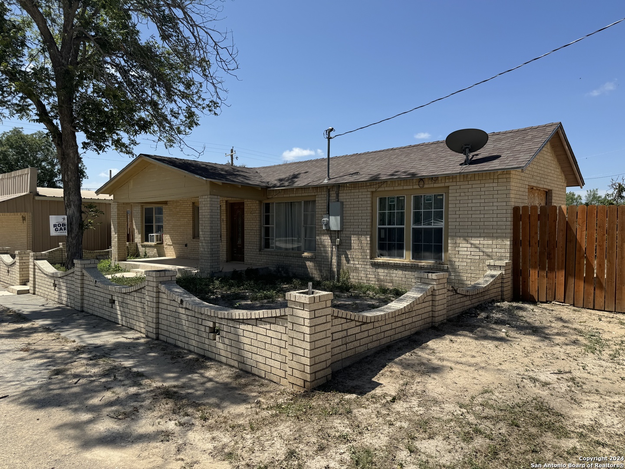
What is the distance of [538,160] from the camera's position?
9.80 meters

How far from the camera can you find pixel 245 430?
141 inches

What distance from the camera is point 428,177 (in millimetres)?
9570

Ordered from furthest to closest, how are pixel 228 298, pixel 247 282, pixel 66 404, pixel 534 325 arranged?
1. pixel 247 282
2. pixel 228 298
3. pixel 534 325
4. pixel 66 404

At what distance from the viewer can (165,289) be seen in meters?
6.07

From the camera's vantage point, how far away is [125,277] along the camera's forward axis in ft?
41.6

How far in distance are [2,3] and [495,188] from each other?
1352 centimetres

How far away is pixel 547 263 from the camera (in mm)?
8359

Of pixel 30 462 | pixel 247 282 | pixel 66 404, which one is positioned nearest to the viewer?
pixel 30 462

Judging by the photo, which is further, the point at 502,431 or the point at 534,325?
the point at 534,325

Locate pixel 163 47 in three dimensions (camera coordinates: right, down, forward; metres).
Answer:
(-4.95, -6.22, 12.69)

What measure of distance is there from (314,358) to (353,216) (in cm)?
748

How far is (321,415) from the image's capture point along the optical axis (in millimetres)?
3795

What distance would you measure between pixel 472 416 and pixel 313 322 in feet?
5.95

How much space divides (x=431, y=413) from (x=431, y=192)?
7017mm

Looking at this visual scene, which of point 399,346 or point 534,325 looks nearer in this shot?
point 399,346

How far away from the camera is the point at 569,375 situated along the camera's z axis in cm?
475

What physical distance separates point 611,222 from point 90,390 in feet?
30.9

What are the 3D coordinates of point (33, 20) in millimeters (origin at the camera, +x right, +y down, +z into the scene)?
(-8589, -6587, 11758)

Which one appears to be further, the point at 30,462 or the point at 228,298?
the point at 228,298

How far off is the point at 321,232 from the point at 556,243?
6.35m

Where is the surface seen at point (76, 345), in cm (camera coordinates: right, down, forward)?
(-385, 180, 625)

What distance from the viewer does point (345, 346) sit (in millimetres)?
4914
